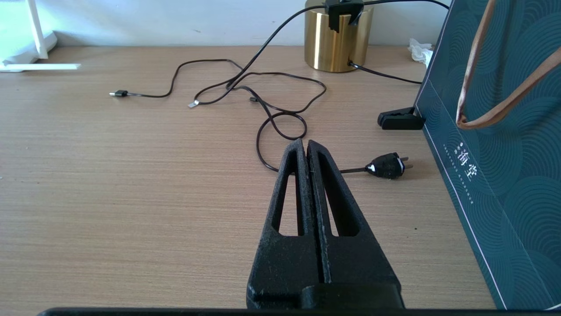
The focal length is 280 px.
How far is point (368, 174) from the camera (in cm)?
36.1
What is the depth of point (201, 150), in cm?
39.4
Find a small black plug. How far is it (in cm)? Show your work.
Position in the image: (386, 167)
Edge pixels: (382, 155), (394, 178)
Size in the image = √((394 - 382)² + (178 - 155)²) = 26 px
Actual size ≈ 3.2 cm
Depth = focal length × actual size / size in the image = 280 × 3.2 / 26 = 34.5 cm
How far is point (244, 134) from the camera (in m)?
0.414
